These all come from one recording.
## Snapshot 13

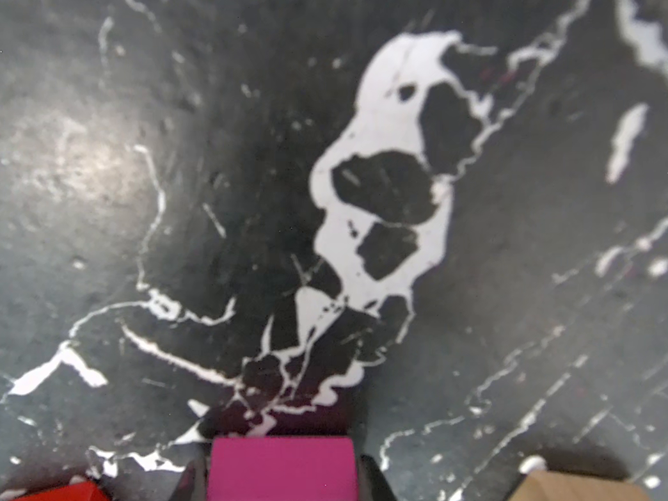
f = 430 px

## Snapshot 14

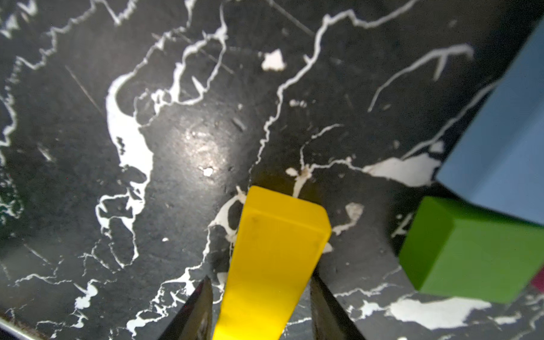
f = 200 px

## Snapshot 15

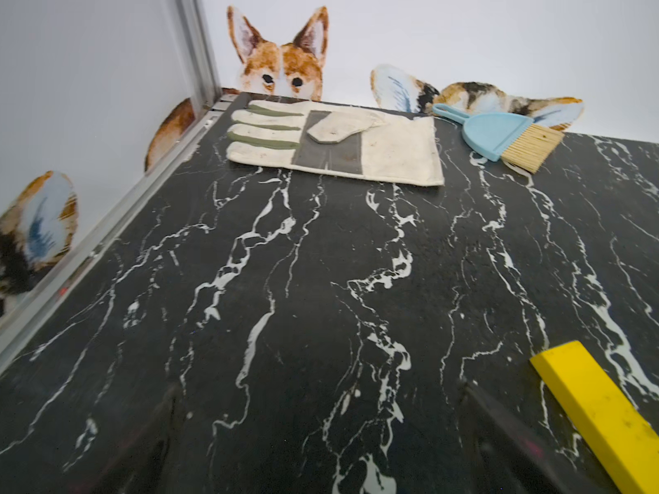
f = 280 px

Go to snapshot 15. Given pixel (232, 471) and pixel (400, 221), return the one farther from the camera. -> Pixel (400, 221)
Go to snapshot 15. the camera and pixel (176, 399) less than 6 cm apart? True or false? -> False
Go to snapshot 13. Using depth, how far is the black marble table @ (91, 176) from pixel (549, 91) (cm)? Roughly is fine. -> 7 cm
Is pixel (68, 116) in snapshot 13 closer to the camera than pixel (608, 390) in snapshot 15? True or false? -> True
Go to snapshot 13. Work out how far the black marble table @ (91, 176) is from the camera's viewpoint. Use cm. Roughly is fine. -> 6 cm
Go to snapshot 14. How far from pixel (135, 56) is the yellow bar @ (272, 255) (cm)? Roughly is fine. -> 7 cm
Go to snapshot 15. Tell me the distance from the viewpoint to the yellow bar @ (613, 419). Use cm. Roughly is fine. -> 15 cm
